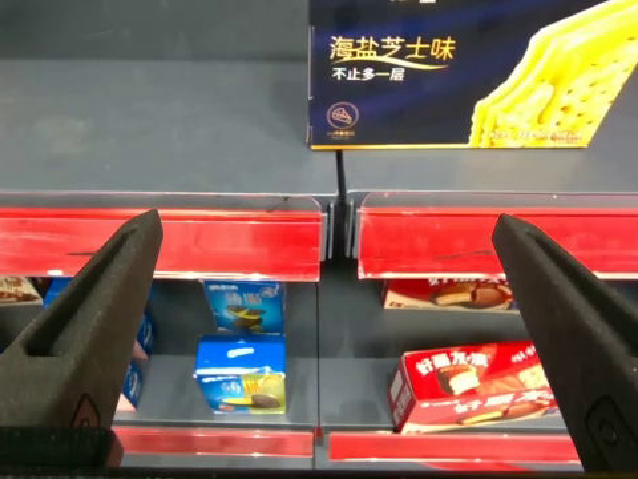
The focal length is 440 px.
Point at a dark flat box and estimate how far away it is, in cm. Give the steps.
Pixel: (488, 73)
Edges: (309, 75), (630, 75)
Apparent span = 630 - 309 = 321 px
Actual span ~ 15.6 cm
Distance = focal length * actual span / apparent span = 440 * 15.6 / 321 = 21.4 cm
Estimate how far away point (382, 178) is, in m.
0.234
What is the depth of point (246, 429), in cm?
54.6
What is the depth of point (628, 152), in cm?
24.3
